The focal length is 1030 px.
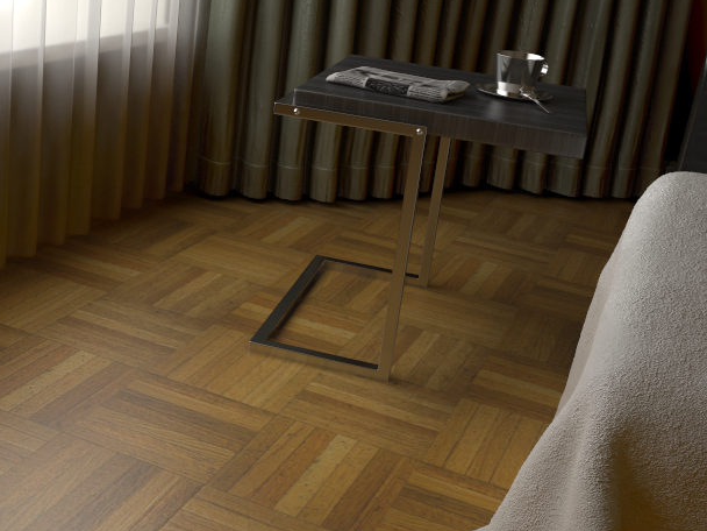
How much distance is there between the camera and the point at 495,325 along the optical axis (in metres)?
2.29

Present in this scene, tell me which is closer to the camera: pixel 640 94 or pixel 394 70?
pixel 394 70

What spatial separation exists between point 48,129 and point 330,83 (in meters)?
0.68

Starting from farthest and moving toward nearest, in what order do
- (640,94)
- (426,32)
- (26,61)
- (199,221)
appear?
(640,94) > (426,32) > (199,221) > (26,61)

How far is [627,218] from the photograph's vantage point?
10.6 ft

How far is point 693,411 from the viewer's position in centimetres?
123

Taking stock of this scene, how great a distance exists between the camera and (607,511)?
1.21m

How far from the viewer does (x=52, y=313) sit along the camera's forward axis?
2.03 metres

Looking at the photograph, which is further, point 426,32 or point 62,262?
point 426,32

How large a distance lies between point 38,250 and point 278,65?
33.8 inches

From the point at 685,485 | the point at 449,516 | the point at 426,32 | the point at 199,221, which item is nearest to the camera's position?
the point at 685,485

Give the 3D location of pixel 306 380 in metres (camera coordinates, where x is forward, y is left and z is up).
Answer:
(1.92, 0.09, -0.21)

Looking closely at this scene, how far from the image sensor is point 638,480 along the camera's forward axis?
4.07ft

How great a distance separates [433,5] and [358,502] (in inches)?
68.1

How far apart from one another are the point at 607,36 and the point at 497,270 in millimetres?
1026

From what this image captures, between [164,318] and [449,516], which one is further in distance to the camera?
[164,318]

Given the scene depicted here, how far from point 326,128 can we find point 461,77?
747mm

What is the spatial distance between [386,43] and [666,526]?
6.18 feet

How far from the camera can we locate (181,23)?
262 cm

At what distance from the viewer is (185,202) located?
2819 mm

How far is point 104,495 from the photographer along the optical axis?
149cm

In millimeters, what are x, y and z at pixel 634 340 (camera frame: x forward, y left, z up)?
(1297, -340, -90)

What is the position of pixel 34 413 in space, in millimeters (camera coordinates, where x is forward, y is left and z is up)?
(1669, 524, -244)
